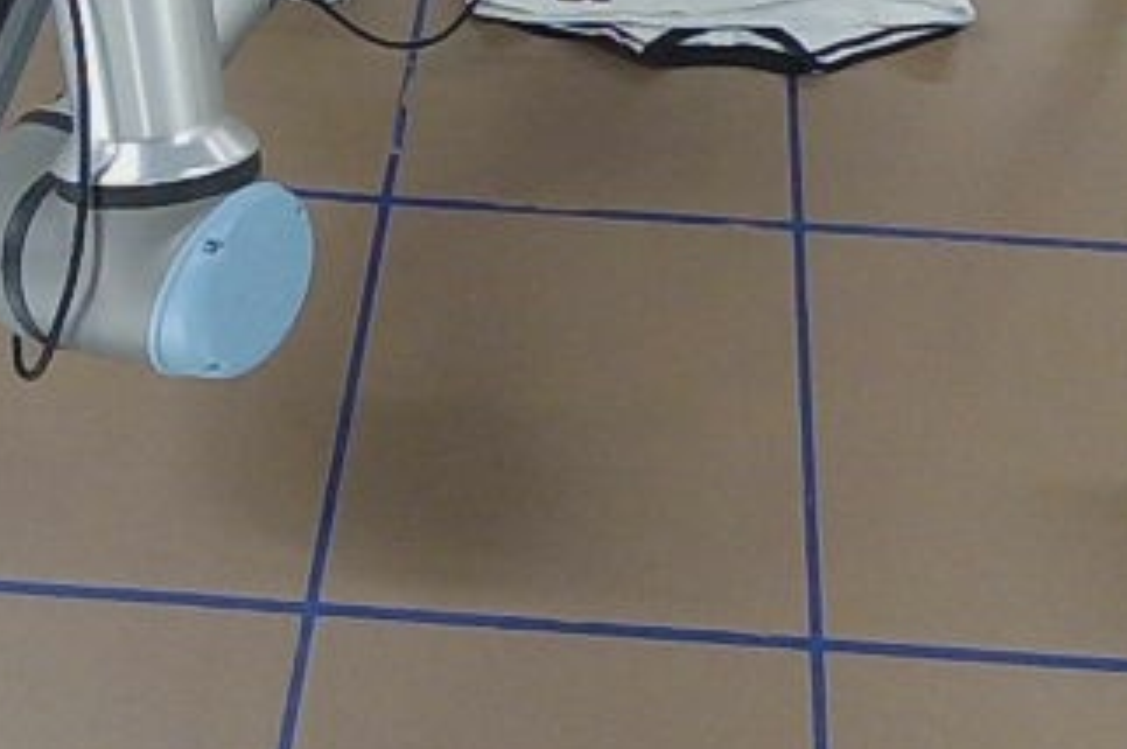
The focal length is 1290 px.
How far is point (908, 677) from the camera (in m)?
0.993
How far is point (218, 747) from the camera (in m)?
0.962
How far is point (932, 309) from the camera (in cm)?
118.7
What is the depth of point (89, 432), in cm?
111.4
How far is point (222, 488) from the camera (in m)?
1.081
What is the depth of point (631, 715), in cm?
97.8
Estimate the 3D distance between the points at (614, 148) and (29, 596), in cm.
66.3
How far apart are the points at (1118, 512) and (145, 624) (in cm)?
79.3
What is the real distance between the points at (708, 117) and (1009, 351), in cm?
37.3
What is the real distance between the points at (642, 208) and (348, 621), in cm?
47.6
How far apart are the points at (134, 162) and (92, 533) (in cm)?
47.9
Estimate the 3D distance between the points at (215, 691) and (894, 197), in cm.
75.7
